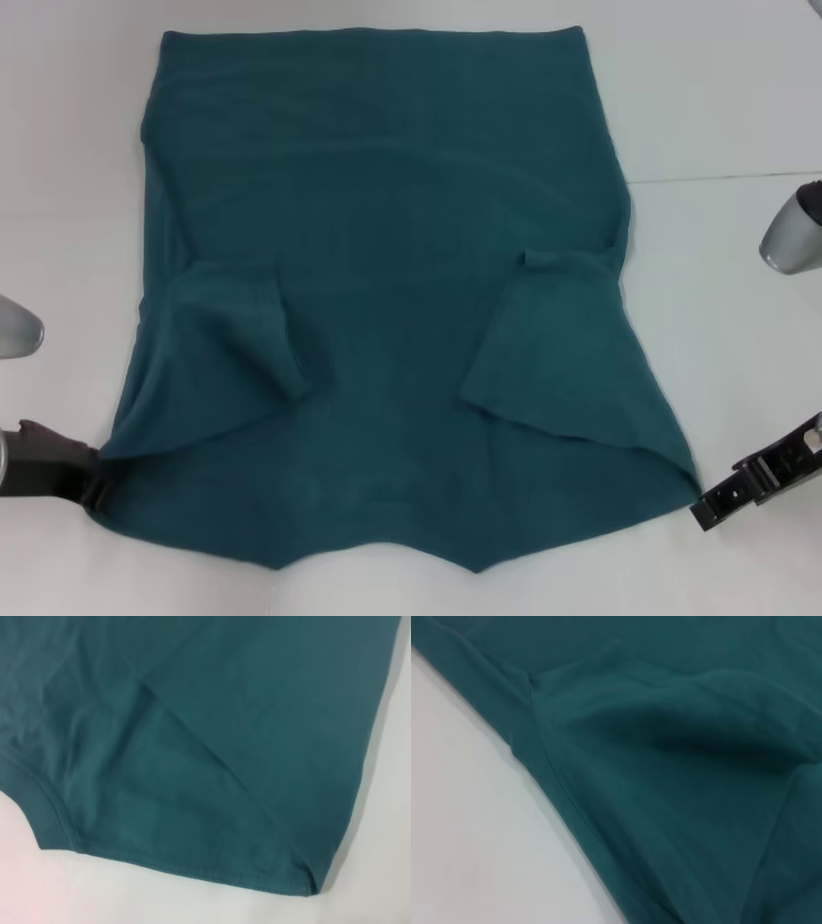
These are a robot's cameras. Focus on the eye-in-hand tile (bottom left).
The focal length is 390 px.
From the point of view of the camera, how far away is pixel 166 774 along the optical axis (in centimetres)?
25.4

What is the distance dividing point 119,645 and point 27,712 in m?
0.083

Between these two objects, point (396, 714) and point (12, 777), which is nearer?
point (396, 714)

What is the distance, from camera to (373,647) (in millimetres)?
239

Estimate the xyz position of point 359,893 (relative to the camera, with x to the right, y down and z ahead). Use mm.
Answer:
(83, 68, 218)

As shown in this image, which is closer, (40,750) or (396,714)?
(396,714)

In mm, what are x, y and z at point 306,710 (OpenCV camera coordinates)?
(61, -38, 243)

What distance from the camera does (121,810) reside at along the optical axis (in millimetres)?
255

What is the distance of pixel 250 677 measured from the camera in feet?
0.842

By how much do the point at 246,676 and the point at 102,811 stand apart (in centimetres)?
13.1

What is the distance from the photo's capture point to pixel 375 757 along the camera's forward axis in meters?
0.229

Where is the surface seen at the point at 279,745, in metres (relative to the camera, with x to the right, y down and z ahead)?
(0.044, -0.016, 0.243)

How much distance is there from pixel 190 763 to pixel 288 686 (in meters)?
0.080

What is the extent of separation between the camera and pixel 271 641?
0.842 feet

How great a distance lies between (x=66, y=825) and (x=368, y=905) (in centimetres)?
19.1

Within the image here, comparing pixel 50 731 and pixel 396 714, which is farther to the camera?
pixel 50 731

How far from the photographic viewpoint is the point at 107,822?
256 millimetres

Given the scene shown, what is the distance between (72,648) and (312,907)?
0.241 metres

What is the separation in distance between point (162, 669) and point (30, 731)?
10.5 centimetres

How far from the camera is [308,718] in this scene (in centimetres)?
24.2

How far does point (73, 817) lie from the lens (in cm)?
26.1
